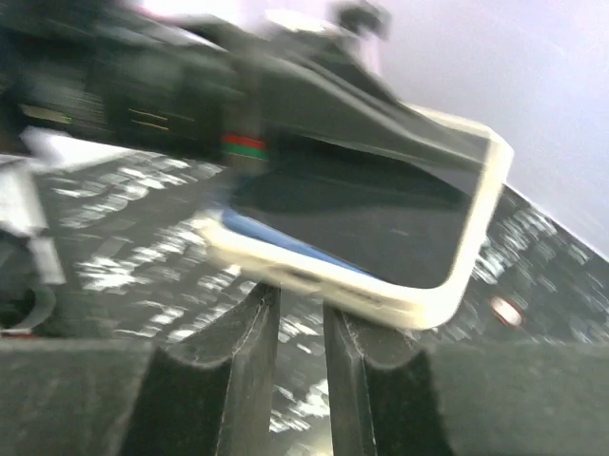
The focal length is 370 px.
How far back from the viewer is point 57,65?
165mm

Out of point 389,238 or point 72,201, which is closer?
point 389,238

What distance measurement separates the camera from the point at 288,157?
0.449 ft

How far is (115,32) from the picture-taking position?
159mm

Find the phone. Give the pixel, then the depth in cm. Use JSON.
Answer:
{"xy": [381, 214], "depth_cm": 11.9}

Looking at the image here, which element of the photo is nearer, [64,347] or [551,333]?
[64,347]

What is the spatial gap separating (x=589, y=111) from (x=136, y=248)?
2.316ft

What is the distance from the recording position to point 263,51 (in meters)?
0.12

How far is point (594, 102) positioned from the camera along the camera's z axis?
1.802 feet

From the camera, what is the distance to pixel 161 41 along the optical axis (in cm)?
16.0

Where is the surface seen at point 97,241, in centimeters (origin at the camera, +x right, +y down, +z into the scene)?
(-30.2, 1.4, 53.9)

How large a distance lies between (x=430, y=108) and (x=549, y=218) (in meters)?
0.32

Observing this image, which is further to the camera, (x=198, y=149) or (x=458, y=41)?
(x=458, y=41)

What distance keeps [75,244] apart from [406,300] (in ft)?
1.86

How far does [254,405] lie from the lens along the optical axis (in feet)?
0.29

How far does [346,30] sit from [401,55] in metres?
0.36

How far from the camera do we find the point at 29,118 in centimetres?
18.0

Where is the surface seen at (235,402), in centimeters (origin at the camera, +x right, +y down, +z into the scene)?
(-1.2, 3.0, 6.6)
